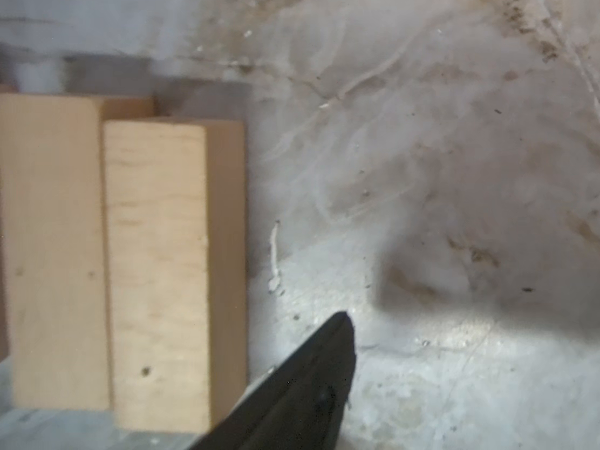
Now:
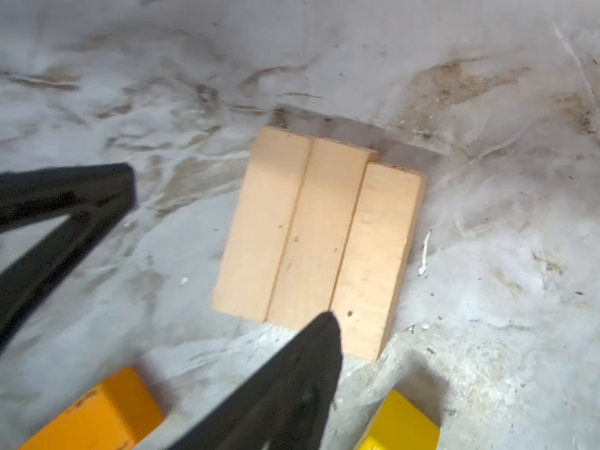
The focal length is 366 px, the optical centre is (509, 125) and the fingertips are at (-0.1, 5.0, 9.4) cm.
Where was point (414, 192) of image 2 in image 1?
[198, 157]
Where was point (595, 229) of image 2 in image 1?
[545, 189]
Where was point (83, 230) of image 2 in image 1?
out of view
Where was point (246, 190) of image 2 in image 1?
out of view
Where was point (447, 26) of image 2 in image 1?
out of view
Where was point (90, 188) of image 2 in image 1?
out of view
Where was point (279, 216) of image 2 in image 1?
out of view
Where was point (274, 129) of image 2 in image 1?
out of view
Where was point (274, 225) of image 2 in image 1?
out of view
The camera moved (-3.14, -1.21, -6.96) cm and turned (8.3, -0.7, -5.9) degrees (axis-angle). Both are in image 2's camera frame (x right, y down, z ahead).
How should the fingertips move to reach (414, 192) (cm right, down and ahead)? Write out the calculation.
Same point in image 1: (198, 157)
Lens distortion: small
With the camera's turn undone = (198, 157) rotated by (-8.3, 0.7, 5.9) degrees = (196, 178)
Shift in x = 196 - 414 = -218 px
Pixels from centre = 196 - 509 = -313 px
Depth = (focal length * move right - pixels from centre * move ahead) / shift = (366 * (-3.14) - (-313) * (-6.96)) / (-218) = (-1149.24 - 2178.48) / (-218) = -3327.72 / (-218) = 15.3 cm
Right of the camera ~ -4.0 cm
Down from the camera ~ 2.6 cm
Offset = (right, down, depth) - fingertips = (-4.0, 2.6, 15.3) - (-0.1, 5.0, 9.4) = (-3.9, -2.4, 5.9) cm
Between the fingers? no
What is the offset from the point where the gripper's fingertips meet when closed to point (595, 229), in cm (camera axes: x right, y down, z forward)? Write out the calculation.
Same point in image 1: (545, 189)
Lens distortion: small
With the camera's turn undone = (545, 189) rotated by (-8.3, 0.7, 5.9) degrees = (541, 249)
Shift in x = 541 - 595 = -54 px
Pixels from centre = 541 - 509 = 32 px
Depth = (focal length * move right - pixels from centre * move ahead) / shift = (366 * (-3.14) - 32 * (-6.96)) / (-54) = (-1149.24 - (-222.72)) / (-54) = -926.52 / (-54) = 17.2 cm
Right of the camera ~ 4.1 cm
Down from the camera ~ 4.6 cm
Offset = (right, down, depth) - fingertips = (4.1, 4.6, 17.2) - (-0.1, 5.0, 9.4) = (4.2, -0.4, 7.8) cm
Between the fingers? no
